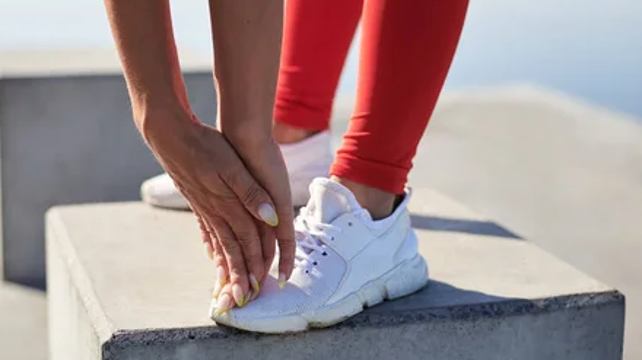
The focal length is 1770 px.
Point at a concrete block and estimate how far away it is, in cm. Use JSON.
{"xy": [63, 143], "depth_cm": 285.2}
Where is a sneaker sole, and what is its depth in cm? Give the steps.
Position in the image: (350, 303)
Opposite edges: (219, 322), (428, 273)
Size in the image = √((428 - 219)² + (322 - 273)²) = 215 px
Real size ≈ 22.4 cm
Distance = focal length × real size / size in the image = 1770 × 22.4 / 215 = 184.4 cm
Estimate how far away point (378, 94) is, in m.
1.847
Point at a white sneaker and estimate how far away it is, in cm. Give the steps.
Position in the image: (336, 265)
Opposite edges: (234, 327), (409, 222)
Size in the image = √((409 - 234)² + (327 - 222)²) = 204 px
Real size ≈ 21.0 cm
Distance = focal length × real size / size in the image = 1770 × 21.0 / 204 = 182.2 cm
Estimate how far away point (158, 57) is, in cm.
170.2
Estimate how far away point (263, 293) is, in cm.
177.6
